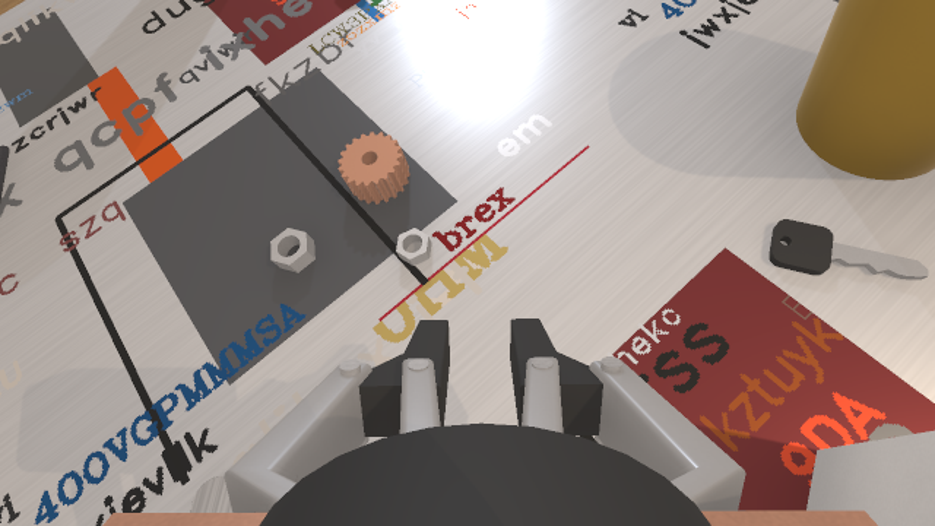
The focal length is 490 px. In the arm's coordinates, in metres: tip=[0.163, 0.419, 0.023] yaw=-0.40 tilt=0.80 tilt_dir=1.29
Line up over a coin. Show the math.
Coin: pixel (212, 497)
Going straight down, the gripper lands at: (496, 378)
Gap right in the image: about -0.104 m
Gap up in the image: about -0.040 m
Image right, in the arm's axes = (cos(yaw), sin(yaw)) = (cos(-0.40), sin(-0.40)) = (0.921, -0.389)
Image up, in the arm's axes = (-sin(yaw), cos(yaw)) = (0.389, 0.921)
Move = gap right * image right + gap up * image up = -0.104 * (0.921, -0.389) + (-0.040) * (0.389, 0.921) = (-0.111, 0.004) m
New position = tip + move = (0.163, 0.419) + (-0.111, 0.004) = (0.052, 0.423) m
Distance to move = sqrt((-0.111)^2 + 0.004^2) = 0.111 m
Lined up before the move (within 0.02 m)? 0.111 >= 0.02, so no
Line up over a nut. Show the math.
Nut: pixel (411, 238)
Going straight down, the gripper lands at: (496, 378)
Gap right in the image: about -0.035 m
Gap up in the image: about 0.059 m
Image right, in the arm's axes = (cos(yaw), sin(yaw)) = (cos(-0.40), sin(-0.40)) = (0.921, -0.389)
Image up, in the arm's axes = (-sin(yaw), cos(yaw)) = (0.389, 0.921)
Move = gap right * image right + gap up * image up = -0.035 * (0.921, -0.389) + 0.059 * (0.389, 0.921) = (-0.009, 0.068) m
New position = tip + move = (0.163, 0.419) + (-0.009, 0.068) = (0.154, 0.487) m
Distance to move = sqrt((-0.009)^2 + 0.068^2) = 0.069 m
Lined up before the move (within 0.02 m)? 0.069 >= 0.02, so no
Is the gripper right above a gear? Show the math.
Gear: pixel (379, 174)
Going straight down, the gripper lands at: (496, 378)
Gap right in the image: about -0.047 m
Gap up in the image: about 0.085 m
Image right, in the arm's axes = (cos(yaw), sin(yaw)) = (cos(-0.40), sin(-0.40)) = (0.921, -0.389)
Image up, in the arm's axes = (-sin(yaw), cos(yaw)) = (0.389, 0.921)
Move = gap right * image right + gap up * image up = -0.047 * (0.921, -0.389) + 0.085 * (0.389, 0.921) = (-0.010, 0.097) m
New position = tip + move = (0.163, 0.419) + (-0.010, 0.097) = (0.153, 0.516) m
Distance to move = sqrt((-0.010)^2 + 0.097^2) = 0.098 m
Lined up (within 0.02 m)? 0.098 >= 0.02, so no
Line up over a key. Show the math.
Key: pixel (821, 250)
Going straight down, the gripper lands at: (496, 378)
Gap right in the image: about 0.120 m
Gap up in the image: about 0.042 m
Image right, in the arm's axes = (cos(yaw), sin(yaw)) = (cos(-0.40), sin(-0.40)) = (0.921, -0.389)
Image up, in the arm's axes = (-sin(yaw), cos(yaw)) = (0.389, 0.921)
Move = gap right * image right + gap up * image up = 0.120 * (0.921, -0.389) + 0.042 * (0.389, 0.921) = (0.127, -0.008) m
New position = tip + move = (0.163, 0.419) + (0.127, -0.008) = (0.290, 0.411) m
Distance to move = sqrt(0.127^2 + (-0.008)^2) = 0.127 m
Lined up before the move (within 0.02 m)? 0.127 >= 0.02, so no
